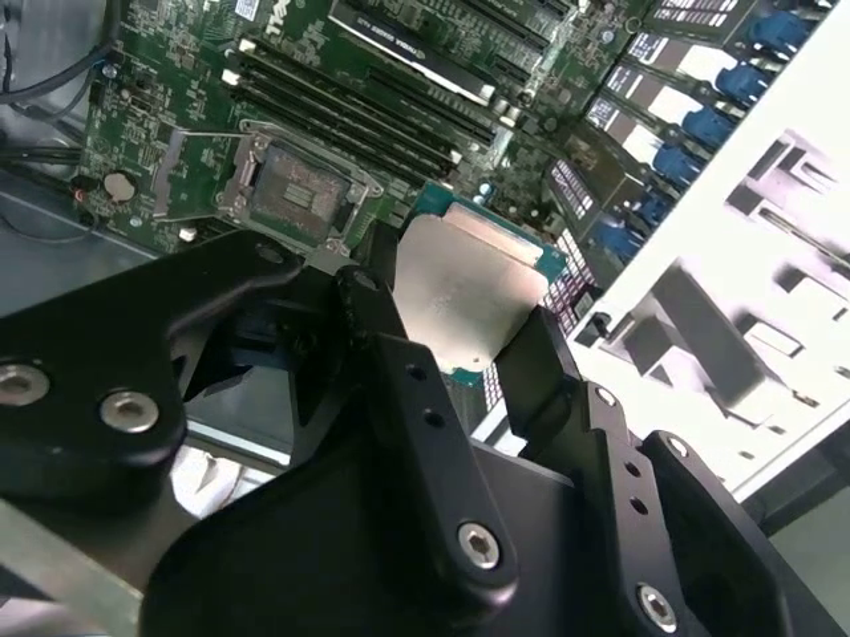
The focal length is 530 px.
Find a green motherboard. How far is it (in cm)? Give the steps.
Position in the image: (294, 120)
Endpoints: (88, 126), (574, 126)
Apparent size = 574 − 88 = 486 px
True size ≈ 32.2 cm
Distance from the camera = focal length × true size / apparent size = 530 × 32.2 / 486 = 35.1 cm
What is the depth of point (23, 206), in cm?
36.4
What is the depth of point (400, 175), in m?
0.359
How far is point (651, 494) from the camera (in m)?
0.089
